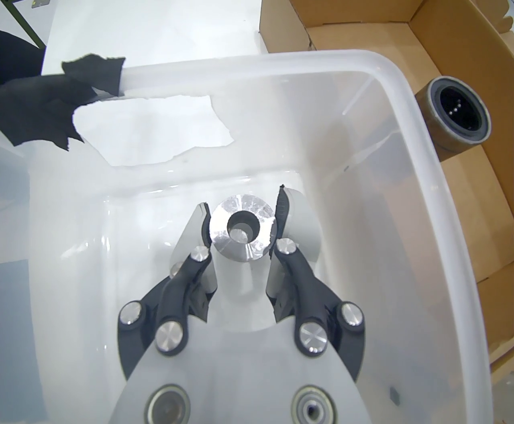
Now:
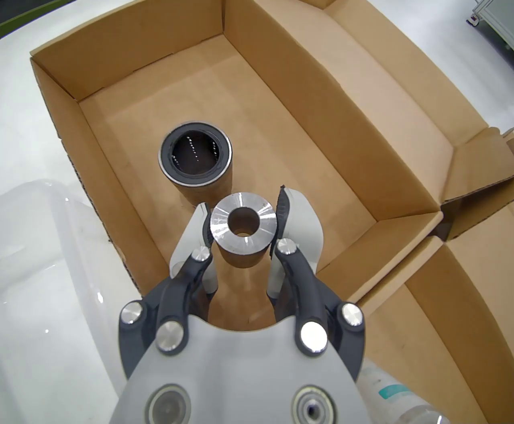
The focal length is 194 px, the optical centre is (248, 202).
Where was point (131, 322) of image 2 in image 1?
on the gripper
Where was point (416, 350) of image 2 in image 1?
out of view
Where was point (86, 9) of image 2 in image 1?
out of view
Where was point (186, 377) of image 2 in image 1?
on the gripper
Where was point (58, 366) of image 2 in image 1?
hidden
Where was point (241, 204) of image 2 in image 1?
moved
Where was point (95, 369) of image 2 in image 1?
[227, 315]
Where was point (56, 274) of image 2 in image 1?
[210, 193]
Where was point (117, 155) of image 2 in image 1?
hidden
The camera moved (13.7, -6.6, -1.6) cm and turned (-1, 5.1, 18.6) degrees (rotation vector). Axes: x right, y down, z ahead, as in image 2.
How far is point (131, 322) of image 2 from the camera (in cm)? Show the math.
In image 1: it moves with the camera, so can't triangulate
Estimated depth ≈ 6.5 cm
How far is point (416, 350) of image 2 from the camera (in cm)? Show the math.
In image 1: out of view, so can't triangulate
Estimated depth ≈ 17.1 cm
